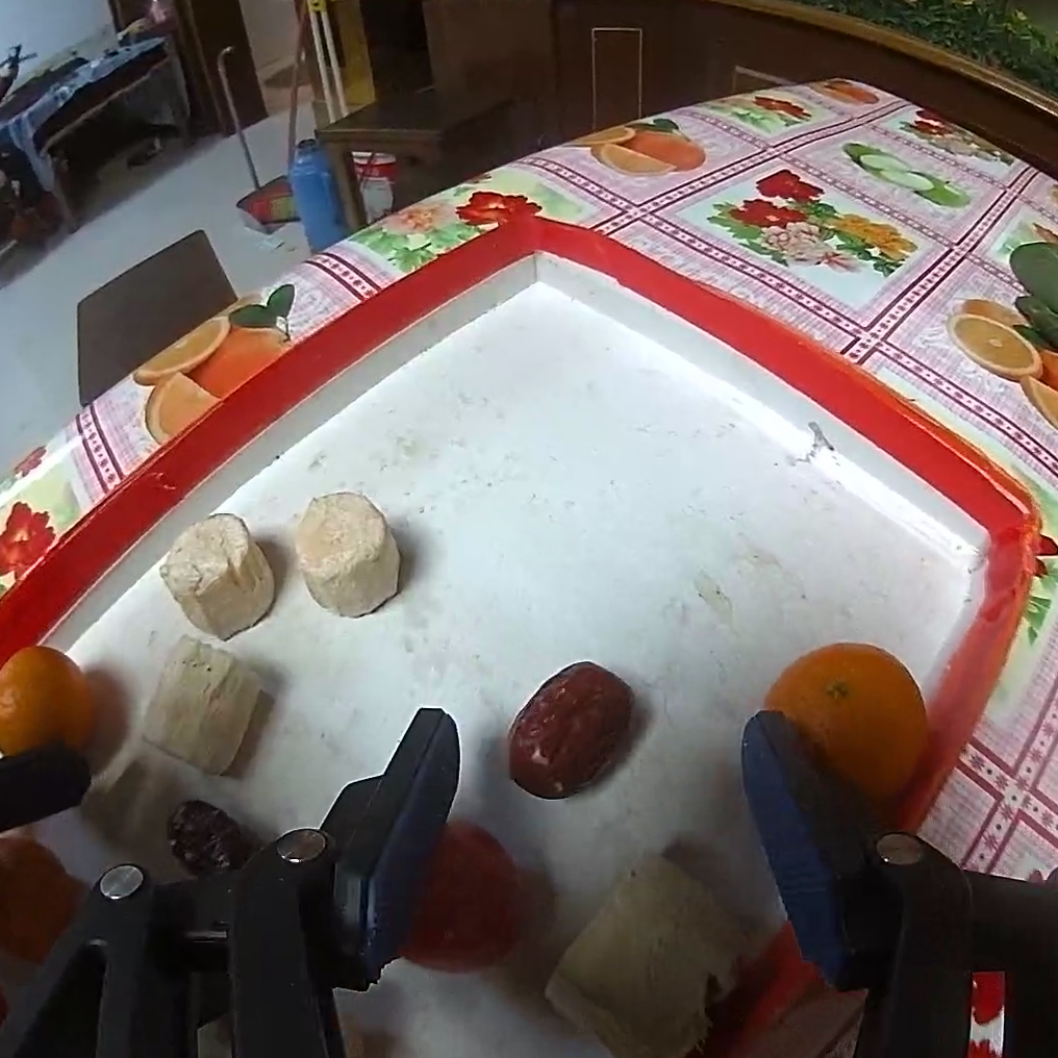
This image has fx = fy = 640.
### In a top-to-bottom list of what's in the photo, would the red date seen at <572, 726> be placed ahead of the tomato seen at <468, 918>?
yes

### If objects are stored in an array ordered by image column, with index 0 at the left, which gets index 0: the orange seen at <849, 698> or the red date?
the red date

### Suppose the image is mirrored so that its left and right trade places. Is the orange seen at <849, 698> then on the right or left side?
left

